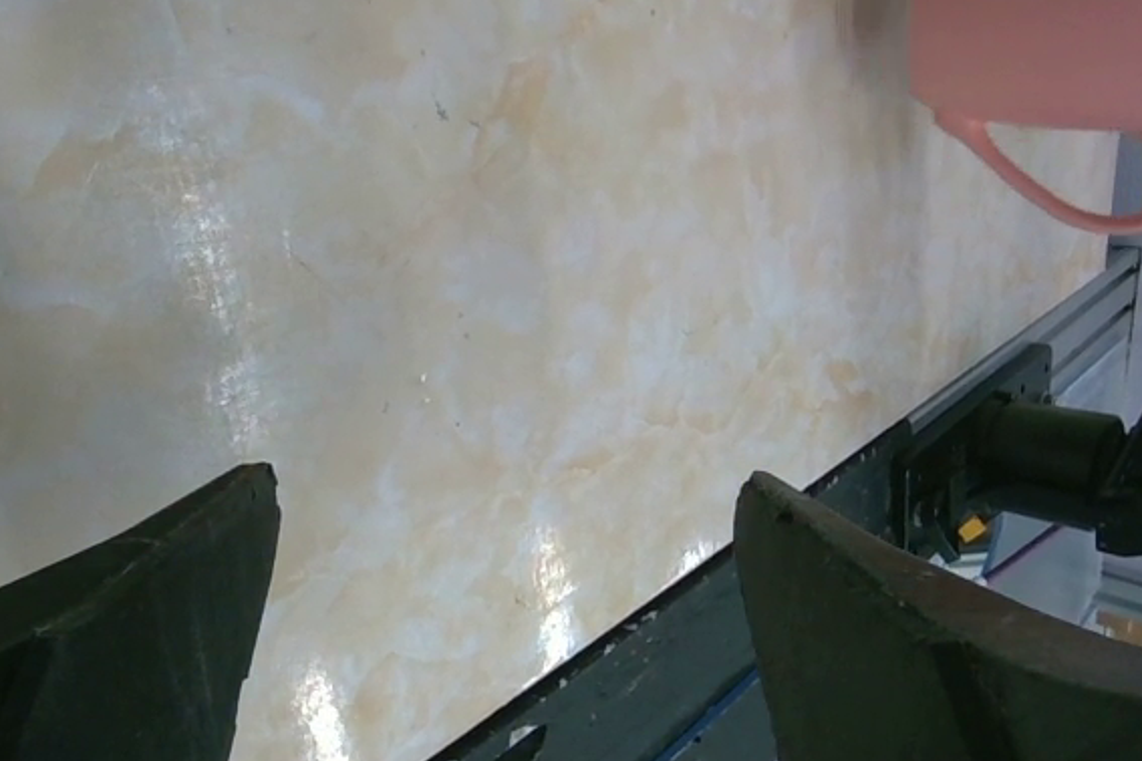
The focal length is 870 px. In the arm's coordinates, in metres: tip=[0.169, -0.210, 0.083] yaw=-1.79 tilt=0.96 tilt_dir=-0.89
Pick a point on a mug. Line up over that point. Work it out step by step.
Mug: at (1102, 7)
Spot straight below the gripper: (289, 423)
Offset right in the image ≈ 0.250 m
Offset up in the image ≈ 0.118 m
Image right, in the arm's axes = (cos(yaw), sin(yaw)) = (cos(-1.79), sin(-1.79)) = (-0.217, -0.976)
Image up, in the arm's axes = (-sin(yaw), cos(yaw)) = (0.976, -0.217)
Move = offset right × image right + offset up × image up = 0.250 × (-0.217, -0.976) + 0.118 × (0.976, -0.217) = (0.061, -0.270) m
Goal = tip + move = (0.169, -0.210) + (0.061, -0.270) = (0.230, -0.480) m
Distance to move = √(0.061² + (-0.270)²) = 0.277 m
Already lined up (within 0.02 m)? 0.277 ≥ 0.02, so no
